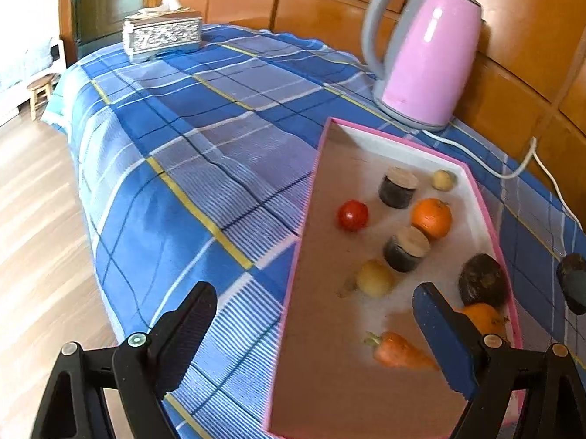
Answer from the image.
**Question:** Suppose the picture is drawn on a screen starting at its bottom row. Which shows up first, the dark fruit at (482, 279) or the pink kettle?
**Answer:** The dark fruit

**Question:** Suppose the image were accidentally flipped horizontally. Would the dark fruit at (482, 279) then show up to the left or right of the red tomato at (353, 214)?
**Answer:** Left

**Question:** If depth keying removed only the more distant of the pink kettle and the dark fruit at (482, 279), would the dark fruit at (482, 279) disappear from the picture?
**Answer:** No

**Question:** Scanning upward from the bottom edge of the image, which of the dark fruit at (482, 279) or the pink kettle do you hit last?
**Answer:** The pink kettle

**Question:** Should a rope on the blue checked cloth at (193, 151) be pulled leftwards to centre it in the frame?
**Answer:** No

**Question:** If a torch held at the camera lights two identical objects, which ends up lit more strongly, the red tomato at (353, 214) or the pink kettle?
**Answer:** The red tomato

